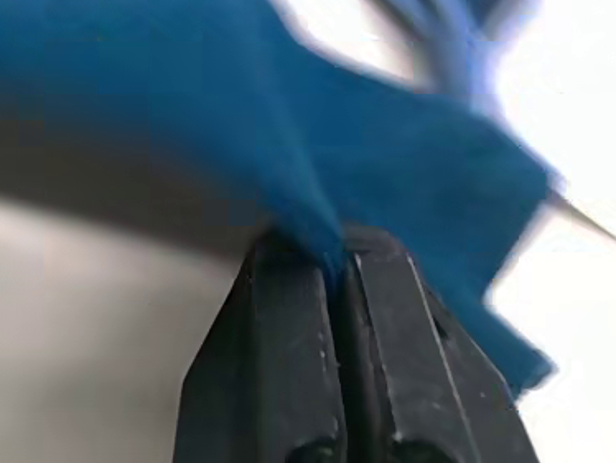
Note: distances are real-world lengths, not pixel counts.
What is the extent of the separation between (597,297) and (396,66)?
0.240 ft

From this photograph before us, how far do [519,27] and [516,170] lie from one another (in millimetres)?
47

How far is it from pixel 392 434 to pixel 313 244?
0.96 inches

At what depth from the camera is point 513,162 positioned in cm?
13.5

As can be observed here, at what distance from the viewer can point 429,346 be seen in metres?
0.066

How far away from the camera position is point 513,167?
13.4 cm

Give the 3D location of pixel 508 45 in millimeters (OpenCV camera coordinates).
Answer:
(49, -46, 160)

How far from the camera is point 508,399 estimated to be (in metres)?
0.066

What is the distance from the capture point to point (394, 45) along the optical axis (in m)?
0.164

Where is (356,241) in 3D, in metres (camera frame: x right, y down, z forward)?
(0.006, 0.001, 0.077)

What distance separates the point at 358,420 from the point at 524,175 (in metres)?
0.087

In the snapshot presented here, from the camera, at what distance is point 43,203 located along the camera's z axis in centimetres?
10.1

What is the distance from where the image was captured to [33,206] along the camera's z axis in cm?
10.0

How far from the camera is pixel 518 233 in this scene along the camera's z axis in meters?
0.135

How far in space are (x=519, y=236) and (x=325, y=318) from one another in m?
0.080

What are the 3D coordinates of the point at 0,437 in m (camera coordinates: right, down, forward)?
(-0.040, 0.027, 0.084)

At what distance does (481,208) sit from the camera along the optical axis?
0.129 metres
